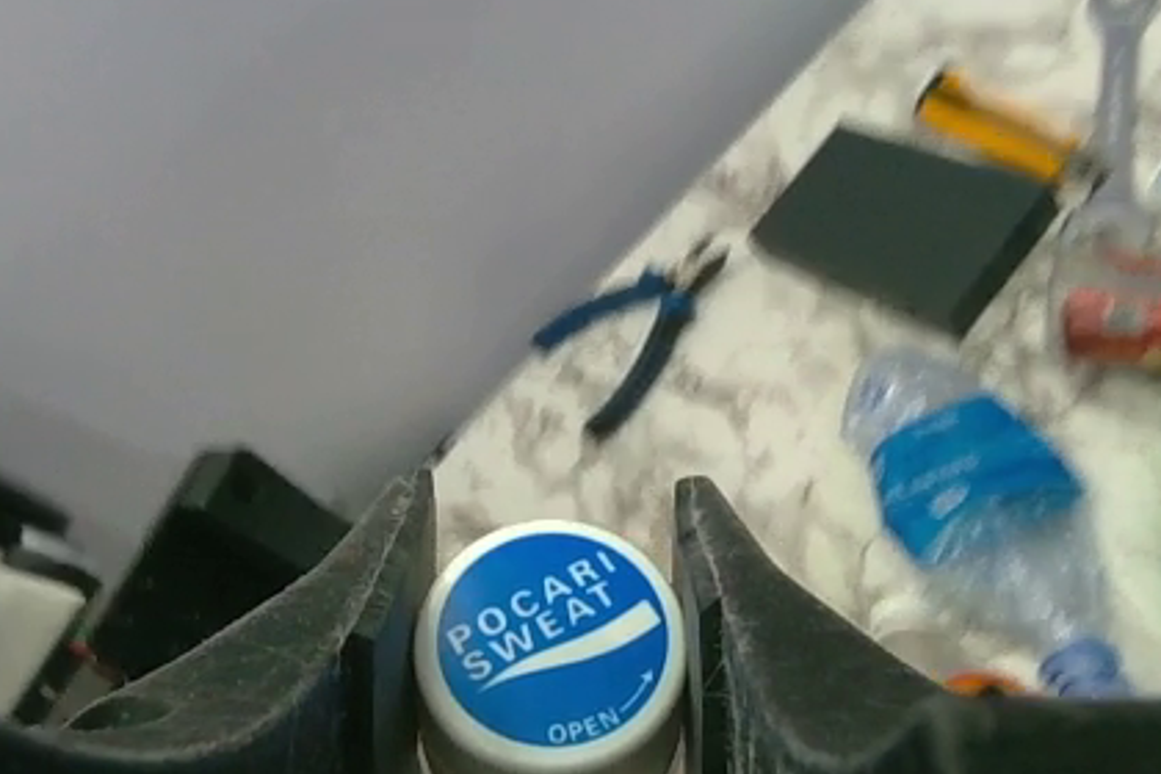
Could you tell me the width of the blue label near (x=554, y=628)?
0.9 inches
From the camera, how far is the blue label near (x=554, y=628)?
4.3 inches
